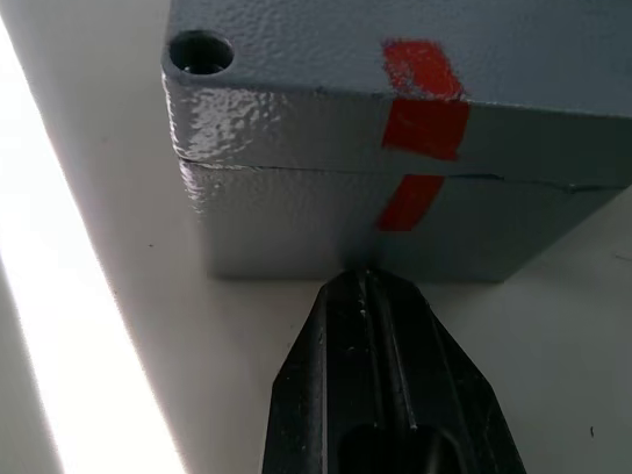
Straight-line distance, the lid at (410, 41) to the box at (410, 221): 29 millimeters.
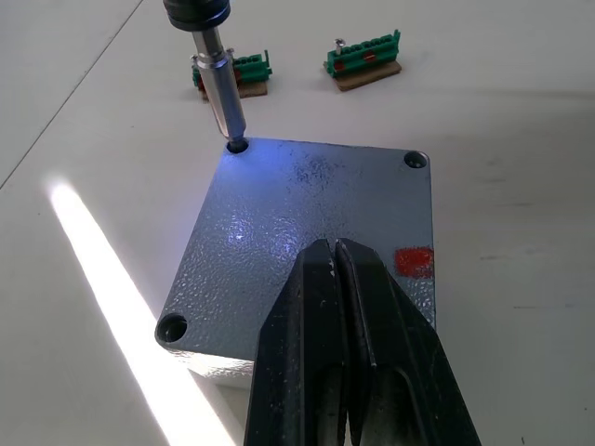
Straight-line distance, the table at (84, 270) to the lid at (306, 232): 115 millimeters.
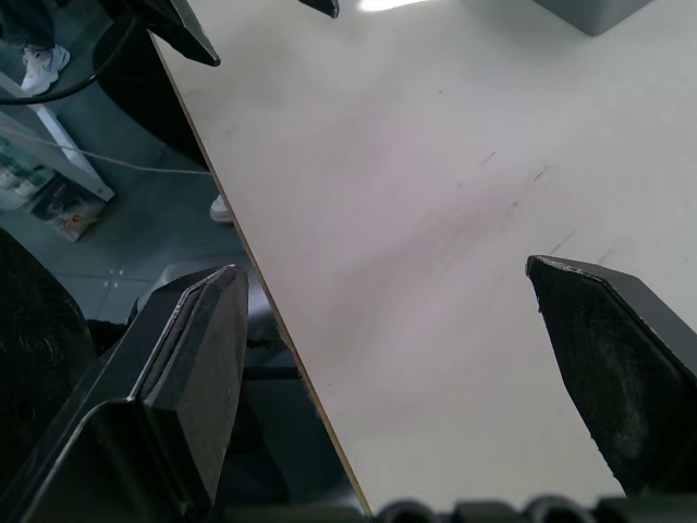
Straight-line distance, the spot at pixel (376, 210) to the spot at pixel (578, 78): 117 millimeters.
